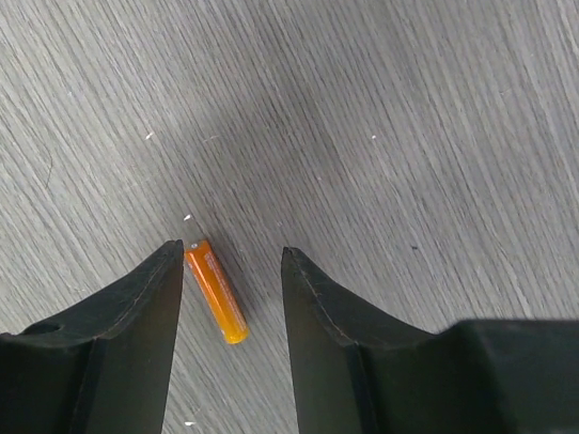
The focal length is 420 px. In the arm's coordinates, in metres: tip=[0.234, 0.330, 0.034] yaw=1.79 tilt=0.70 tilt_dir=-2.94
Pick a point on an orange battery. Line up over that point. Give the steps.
Orange battery: at (205, 265)
Going straight down, the gripper lands at: (231, 239)
Error right in the picture ≈ -0.010 m
Error up in the picture ≈ -0.009 m
Picture right, in the arm's axes = (cos(yaw), sin(yaw)) = (cos(1.79), sin(1.79)) = (-0.217, 0.976)
Picture up, in the arm's axes = (-sin(yaw), cos(yaw)) = (-0.976, -0.217)
Move = error right × picture right + error up × picture up = -0.010 × (-0.217, 0.976) + (-0.009) × (-0.976, -0.217) = (0.011, -0.008) m
Goal = tip + move = (0.234, 0.330) + (0.011, -0.008) = (0.245, 0.322) m
Length of the move = √(0.011² + (-0.008)²) = 0.014 m
Lined up before moving (within 0.02 m)? 0.014 < 0.02, so yes
